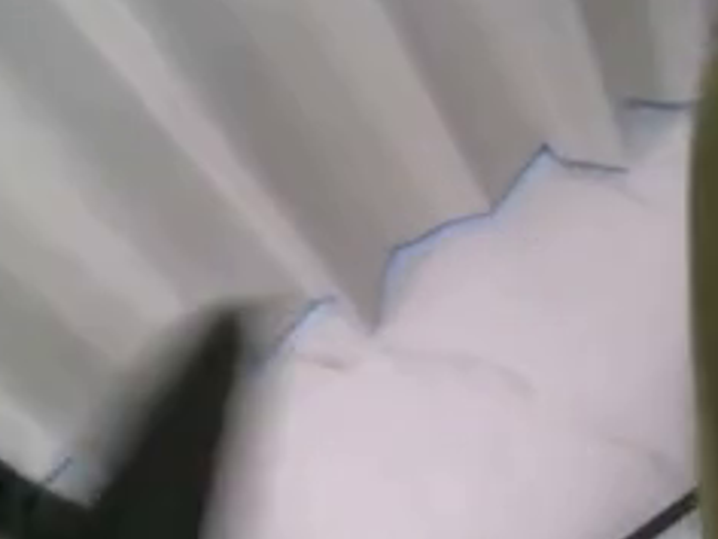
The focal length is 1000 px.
**Question:** What is the depth value of pixel (613, 251)? Report lengths in m. A rough figure will do.
**Answer:** 1.3 metres

**Question:** For pixel (600, 229) and pixel (7, 126), which is farther from the camera?
**Answer:** Pixel (600, 229)

**Question:** What depth would a depth sensor at the camera report for pixel (387, 175)? Report lengths in m. A rough figure will do.
**Answer:** 1.3 metres

